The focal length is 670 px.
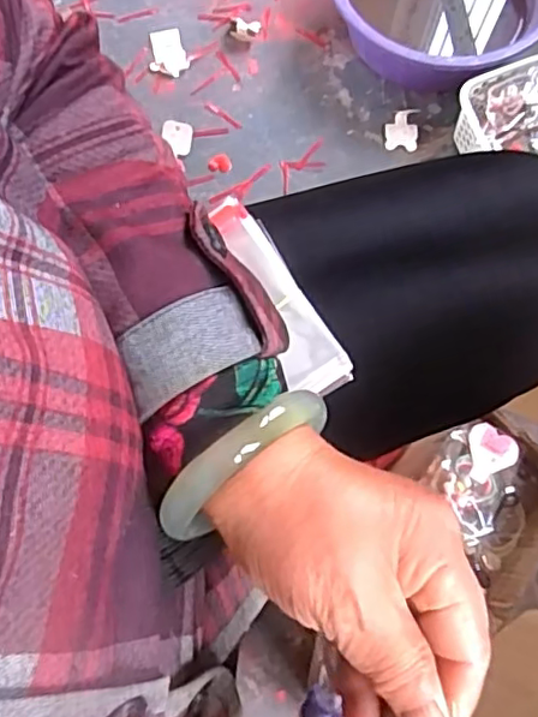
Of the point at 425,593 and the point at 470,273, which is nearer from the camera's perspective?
the point at 425,593

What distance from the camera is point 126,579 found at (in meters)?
0.224

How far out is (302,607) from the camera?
225 mm

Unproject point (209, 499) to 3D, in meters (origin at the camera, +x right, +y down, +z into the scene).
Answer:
(-0.021, 0.047, 0.239)

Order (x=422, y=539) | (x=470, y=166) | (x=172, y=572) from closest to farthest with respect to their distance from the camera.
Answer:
(x=422, y=539) < (x=172, y=572) < (x=470, y=166)

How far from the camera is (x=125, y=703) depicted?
21.0 centimetres

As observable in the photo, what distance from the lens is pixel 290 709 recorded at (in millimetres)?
711

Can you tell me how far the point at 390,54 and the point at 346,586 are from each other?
2.381 ft

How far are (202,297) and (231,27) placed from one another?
78.3 centimetres

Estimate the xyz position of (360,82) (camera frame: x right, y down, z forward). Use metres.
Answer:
(0.125, -0.376, 0.876)

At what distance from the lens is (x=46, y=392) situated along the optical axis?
0.188 m

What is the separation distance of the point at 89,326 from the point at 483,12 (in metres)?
0.956

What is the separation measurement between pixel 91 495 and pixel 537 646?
1.304 feet

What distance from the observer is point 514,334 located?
16.39 inches

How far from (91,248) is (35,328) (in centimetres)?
6.3

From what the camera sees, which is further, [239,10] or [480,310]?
[239,10]

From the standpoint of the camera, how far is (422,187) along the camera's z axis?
400mm

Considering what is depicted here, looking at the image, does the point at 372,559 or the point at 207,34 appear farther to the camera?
the point at 207,34

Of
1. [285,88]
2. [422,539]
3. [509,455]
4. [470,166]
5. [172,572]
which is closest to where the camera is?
[422,539]

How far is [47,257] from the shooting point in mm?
210

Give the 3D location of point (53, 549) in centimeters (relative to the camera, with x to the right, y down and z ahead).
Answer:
(-5.9, 5.1, 18.8)

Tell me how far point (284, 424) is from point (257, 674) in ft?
1.821

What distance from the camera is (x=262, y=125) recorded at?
869 millimetres
